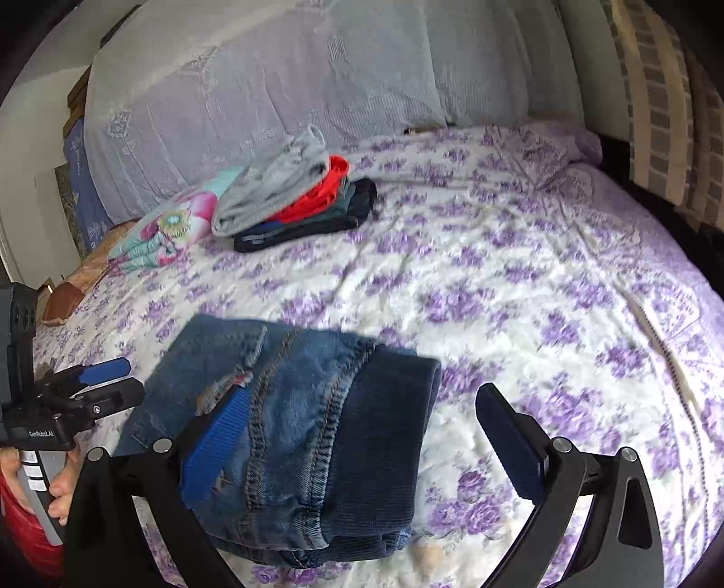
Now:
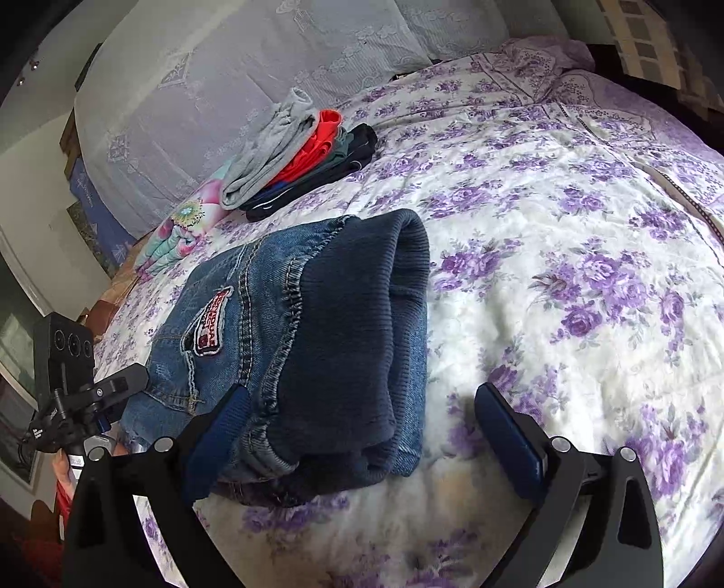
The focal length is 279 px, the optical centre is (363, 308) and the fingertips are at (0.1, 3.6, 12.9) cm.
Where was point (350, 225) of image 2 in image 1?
[382, 355]
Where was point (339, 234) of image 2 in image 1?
[372, 360]
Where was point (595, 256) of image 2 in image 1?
[560, 392]
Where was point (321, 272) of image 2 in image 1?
[359, 397]
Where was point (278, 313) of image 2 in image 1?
[310, 415]
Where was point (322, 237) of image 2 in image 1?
[354, 356]
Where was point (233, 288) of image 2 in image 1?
[252, 375]
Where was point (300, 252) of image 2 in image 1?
[337, 369]
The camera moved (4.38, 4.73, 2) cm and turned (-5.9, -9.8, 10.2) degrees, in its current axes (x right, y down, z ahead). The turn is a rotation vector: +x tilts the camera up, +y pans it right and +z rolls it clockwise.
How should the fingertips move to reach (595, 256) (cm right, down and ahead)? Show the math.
In image 1: (560, 392)
Lens distortion: too large to triangulate
Depth ≈ 12.0 cm
Right of the camera ≈ 13.7 cm
Down from the camera ≈ -3.0 cm
Offset = (right, down, depth) − fingertips = (13.7, -3.0, 12.0) − (0.1, 3.6, 12.9) = (13.6, -6.6, -0.9) cm
If I closed now, would that point be between the fingertips? no
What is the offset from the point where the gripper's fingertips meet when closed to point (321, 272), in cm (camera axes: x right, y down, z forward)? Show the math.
In image 1: (359, 397)
Lens distortion: small
Without the rotation = (359, 397) rotated by (5.9, 9.8, -10.2) degrees = (420, 363)
Parallax in x = 420 − 321 = 99 px
Pixels from centre = 420 − 363 = 57 px
Depth = (focal length × move right − pixels from centre × move ahead) / parallax = (279 × 4.38 − 57 × 2) / 99 = (1222.02 − 114) / 99 = 1108.02 / 99 = 11.2 cm
Right of the camera = (x − centre x) × depth / focal length = (321 − 363) × 11.2 / 279 = -1.7 cm
Down from the camera = (y − centre y) × depth / focal length = (272 − 308) × 11.2 / 279 = -1.4 cm
Offset = (right, down, depth) − fingertips = (-1.7, -1.4, 11.2) − (0.1, 3.6, 12.9) = (-1.8, -5.0, -1.7) cm
If I closed now, would that point be between the fingertips? no
